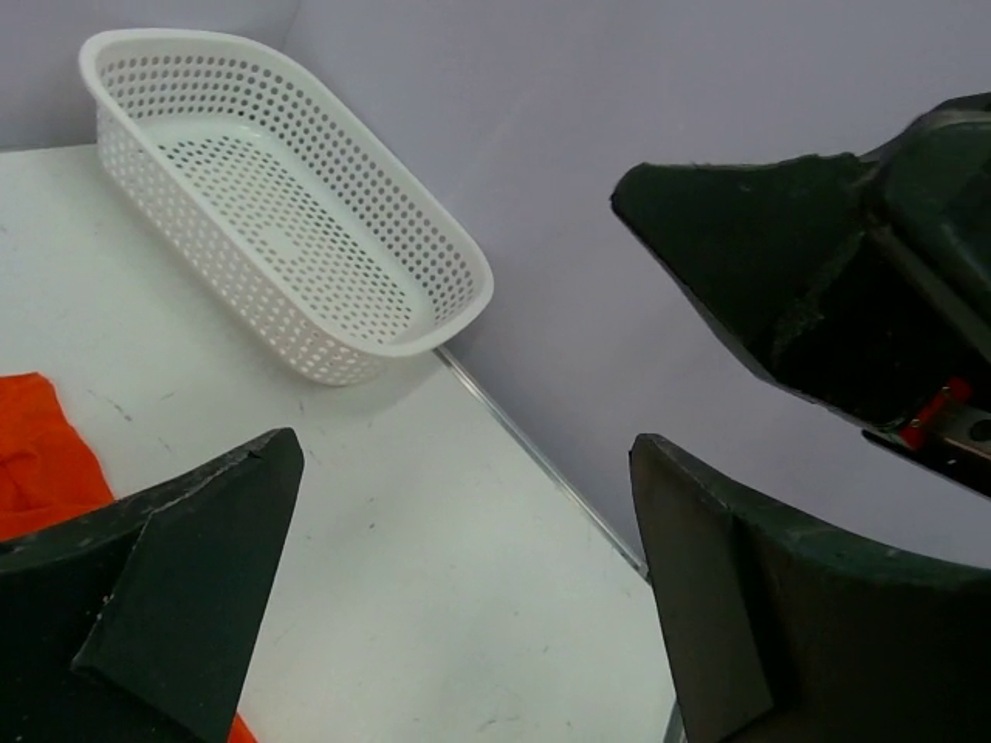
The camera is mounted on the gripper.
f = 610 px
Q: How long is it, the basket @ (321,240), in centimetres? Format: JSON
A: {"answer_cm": 35.6}
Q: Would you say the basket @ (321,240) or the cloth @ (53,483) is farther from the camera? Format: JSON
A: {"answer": "basket"}
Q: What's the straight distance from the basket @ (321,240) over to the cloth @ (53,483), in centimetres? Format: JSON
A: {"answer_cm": 33.9}
